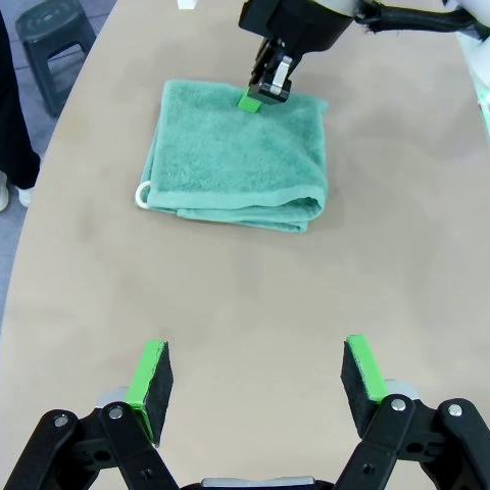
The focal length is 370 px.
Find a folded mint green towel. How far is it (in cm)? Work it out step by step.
Position in the image: (237, 153)
Opposite edges: (151, 144), (326, 167)
Apparent size = √((326 − 151)² + (167 − 144)²) = 177 px
Actual size ≈ 19.7 cm
Distance = focal length × actual size ÷ apparent size = 370 × 19.7 ÷ 177 = 41.2 cm
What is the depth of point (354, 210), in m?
0.407
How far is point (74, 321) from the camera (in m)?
0.343
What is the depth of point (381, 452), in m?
0.076
